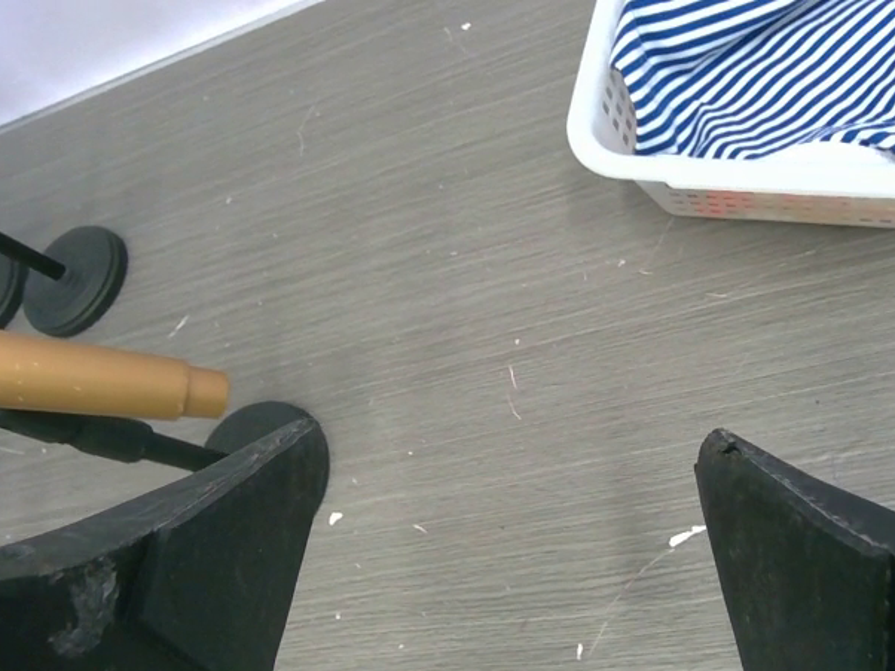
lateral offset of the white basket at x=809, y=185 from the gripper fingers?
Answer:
Right by 0.136 metres.
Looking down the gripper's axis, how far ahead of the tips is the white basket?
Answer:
0.169 metres.
